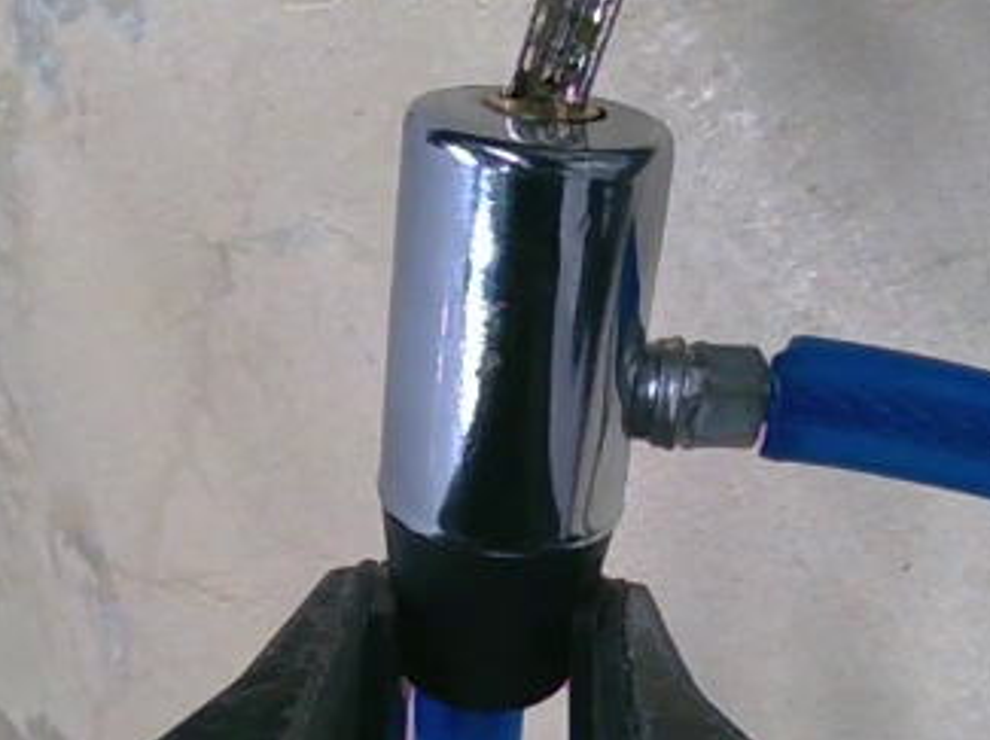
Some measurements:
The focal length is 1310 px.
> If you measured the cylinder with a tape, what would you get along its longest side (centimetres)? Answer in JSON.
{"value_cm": 5.6}
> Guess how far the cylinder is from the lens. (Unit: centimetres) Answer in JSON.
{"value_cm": 11.0}
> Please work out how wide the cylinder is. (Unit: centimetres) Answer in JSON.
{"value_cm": 2.2}
